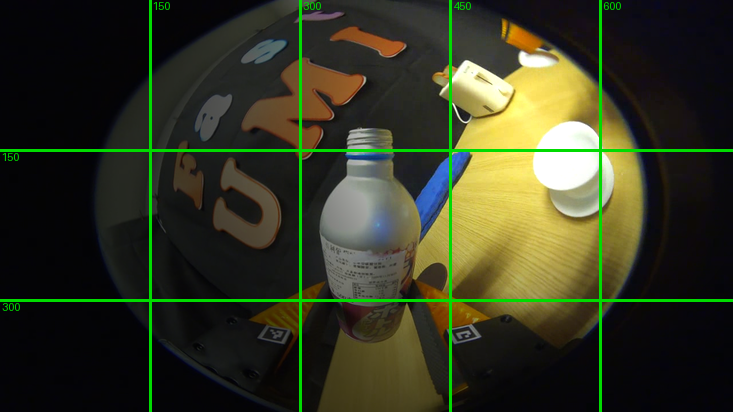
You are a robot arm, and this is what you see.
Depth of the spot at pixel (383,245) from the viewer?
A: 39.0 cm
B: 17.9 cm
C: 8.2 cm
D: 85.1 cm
C: 8.2 cm
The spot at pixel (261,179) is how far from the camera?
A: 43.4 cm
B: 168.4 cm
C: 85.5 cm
A: 43.4 cm
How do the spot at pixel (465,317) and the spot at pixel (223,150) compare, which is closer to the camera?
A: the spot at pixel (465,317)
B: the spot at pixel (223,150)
A: the spot at pixel (465,317)
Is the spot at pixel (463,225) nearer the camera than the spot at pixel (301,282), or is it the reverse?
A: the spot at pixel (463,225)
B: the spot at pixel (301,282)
A: the spot at pixel (463,225)
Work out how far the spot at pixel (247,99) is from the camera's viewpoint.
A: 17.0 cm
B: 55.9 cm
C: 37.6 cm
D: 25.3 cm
C: 37.6 cm
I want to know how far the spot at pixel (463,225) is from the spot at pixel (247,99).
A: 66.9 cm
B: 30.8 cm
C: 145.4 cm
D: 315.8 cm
A: 66.9 cm
